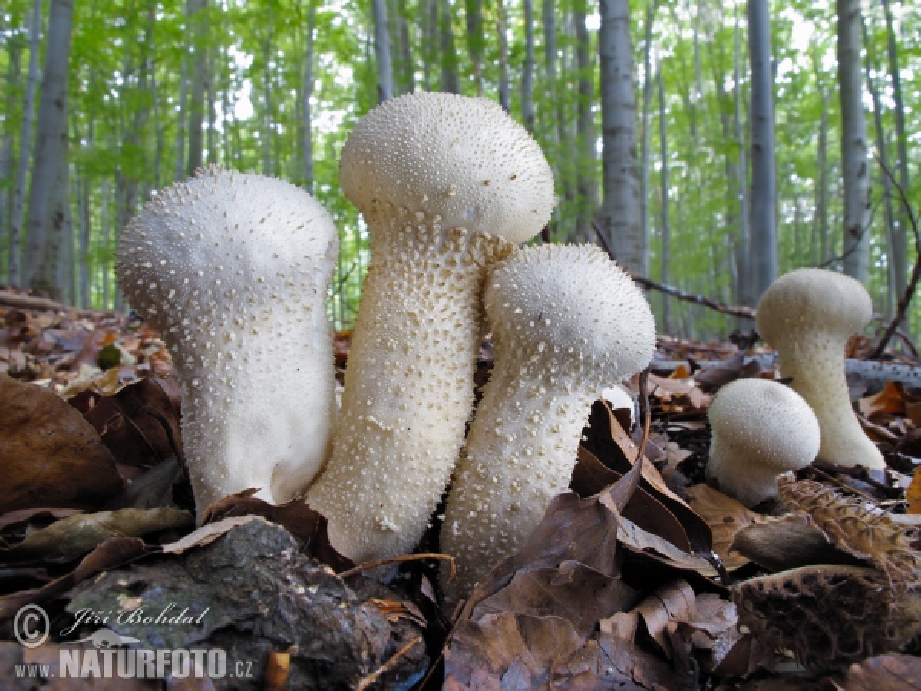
1. Teleop here, how wide is the mushroom cap at (227, 251) so I can set the jaws?
About 4.9 cm
2. How long is the white puffball mushroom at (422, 301), as best you can tell?
About 11.2 cm
